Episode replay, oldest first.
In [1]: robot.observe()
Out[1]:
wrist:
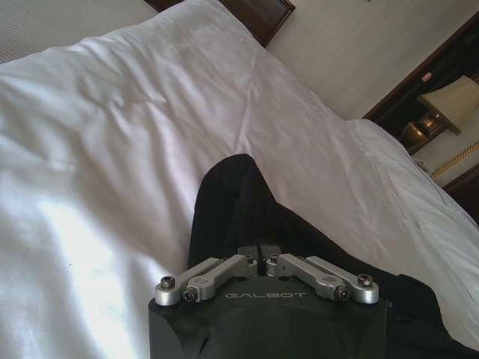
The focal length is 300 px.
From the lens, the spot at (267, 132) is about 0.651 meters away.
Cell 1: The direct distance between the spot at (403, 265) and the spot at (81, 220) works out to 0.728 meters.
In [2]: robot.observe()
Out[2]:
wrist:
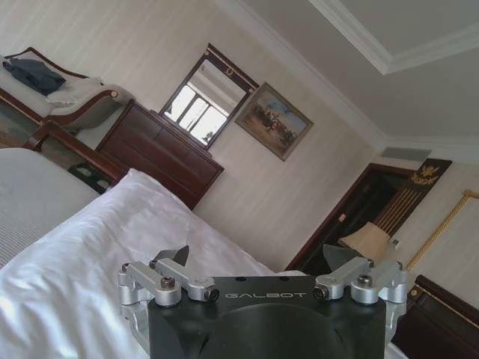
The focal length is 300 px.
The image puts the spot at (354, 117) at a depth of 3.782 meters.
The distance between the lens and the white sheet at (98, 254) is 0.694 meters.
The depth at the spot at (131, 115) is 2.902 meters.
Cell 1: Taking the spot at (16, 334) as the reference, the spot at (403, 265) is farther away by 0.539 meters.
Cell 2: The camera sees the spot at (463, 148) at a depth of 2.758 meters.
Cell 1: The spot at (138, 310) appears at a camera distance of 0.220 meters.
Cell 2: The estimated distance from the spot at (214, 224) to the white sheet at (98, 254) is 3.053 meters.
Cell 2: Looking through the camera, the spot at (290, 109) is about 3.634 meters away.
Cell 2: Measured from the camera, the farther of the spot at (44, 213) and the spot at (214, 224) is the spot at (214, 224).
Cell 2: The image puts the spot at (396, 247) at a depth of 2.680 meters.
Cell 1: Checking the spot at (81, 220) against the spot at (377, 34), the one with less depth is the spot at (81, 220).
